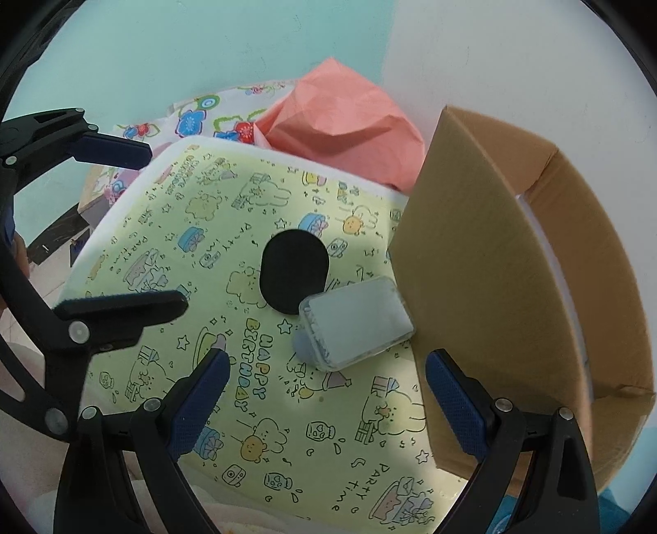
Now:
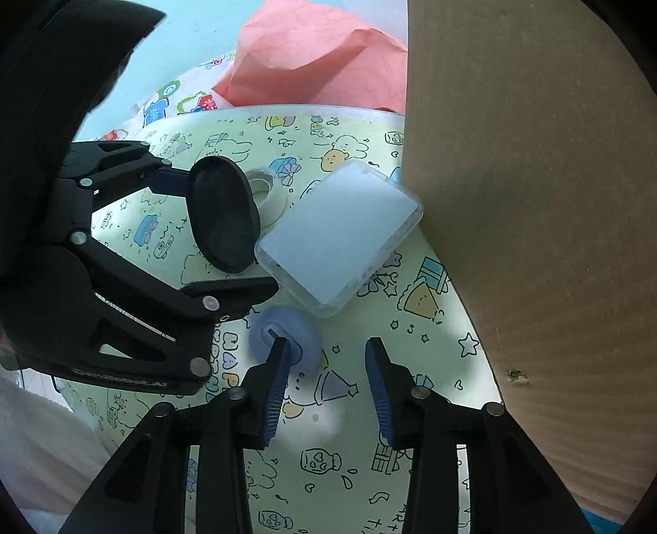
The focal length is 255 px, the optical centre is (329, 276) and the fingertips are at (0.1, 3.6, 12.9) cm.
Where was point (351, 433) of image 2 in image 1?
[343, 412]
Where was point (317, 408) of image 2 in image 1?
[323, 393]
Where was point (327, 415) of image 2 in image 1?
[329, 398]
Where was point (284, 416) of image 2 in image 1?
[299, 397]
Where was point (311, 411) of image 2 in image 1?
[318, 395]
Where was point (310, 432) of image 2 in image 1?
[316, 409]
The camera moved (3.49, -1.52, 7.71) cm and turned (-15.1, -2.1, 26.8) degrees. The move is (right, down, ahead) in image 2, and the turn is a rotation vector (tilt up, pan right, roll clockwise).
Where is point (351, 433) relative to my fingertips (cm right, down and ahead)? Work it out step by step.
Match in image 1: (343, 412)
Lens distortion: too large to triangulate
Depth by eye ≈ 11.2 cm
Right of the camera ≈ 1.1 cm
Down from the camera ≈ 8.1 cm
From the fingertips = (right, down, depth) - fingertips = (1.1, 8.1, 11.2) - (0.1, 3.6, 12.9) = (1.0, 4.5, -1.7) cm
Between the fingers? no
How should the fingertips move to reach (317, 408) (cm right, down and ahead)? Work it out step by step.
Match in image 1: (323, 393)
Lens distortion: too large to triangulate
Depth by eye ≈ 11.8 cm
Right of the camera ≈ -0.7 cm
Down from the camera ≈ 6.8 cm
From the fingertips = (right, down, depth) - fingertips = (-0.7, 6.8, 11.8) - (0.1, 3.6, 12.9) = (-0.8, 3.2, -1.1) cm
Between the fingers? no
